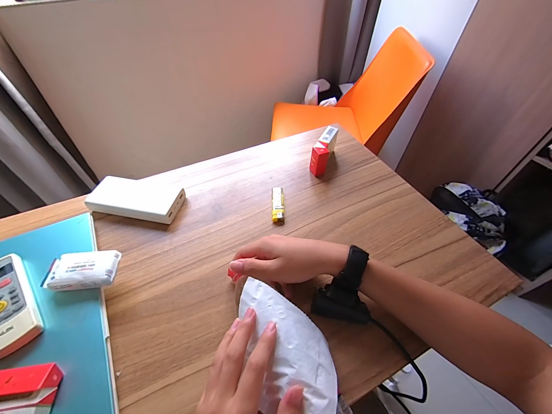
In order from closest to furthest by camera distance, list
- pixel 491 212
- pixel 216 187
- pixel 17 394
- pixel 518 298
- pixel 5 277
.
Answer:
pixel 17 394, pixel 5 277, pixel 216 187, pixel 491 212, pixel 518 298

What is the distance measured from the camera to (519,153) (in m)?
0.935

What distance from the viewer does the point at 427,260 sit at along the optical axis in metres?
0.403

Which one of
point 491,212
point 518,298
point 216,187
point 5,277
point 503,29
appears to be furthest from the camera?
point 518,298

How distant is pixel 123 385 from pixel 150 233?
0.213m

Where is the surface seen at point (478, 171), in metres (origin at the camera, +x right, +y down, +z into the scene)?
(0.869, -0.152, 1.084)

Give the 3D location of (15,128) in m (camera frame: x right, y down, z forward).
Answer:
(-0.843, -0.253, 0.824)

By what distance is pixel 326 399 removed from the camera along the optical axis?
239mm

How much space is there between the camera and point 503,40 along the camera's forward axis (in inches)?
33.66

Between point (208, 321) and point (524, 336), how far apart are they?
0.374 metres

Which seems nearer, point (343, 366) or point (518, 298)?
point (343, 366)

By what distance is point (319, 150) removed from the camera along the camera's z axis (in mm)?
491

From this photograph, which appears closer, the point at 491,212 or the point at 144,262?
the point at 144,262

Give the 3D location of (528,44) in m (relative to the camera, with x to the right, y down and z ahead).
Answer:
(0.818, -0.525, 0.811)

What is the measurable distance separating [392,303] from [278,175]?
1.035ft

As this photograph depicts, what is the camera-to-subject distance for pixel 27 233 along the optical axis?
1.381 feet

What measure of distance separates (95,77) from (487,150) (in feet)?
5.275

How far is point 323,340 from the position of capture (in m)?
0.301

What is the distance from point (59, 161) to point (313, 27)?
4.418 ft

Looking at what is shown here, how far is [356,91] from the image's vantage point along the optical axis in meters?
1.276

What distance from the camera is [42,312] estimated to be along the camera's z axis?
32.2cm

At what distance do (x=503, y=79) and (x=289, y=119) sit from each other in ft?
2.642

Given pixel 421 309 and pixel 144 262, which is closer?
pixel 421 309
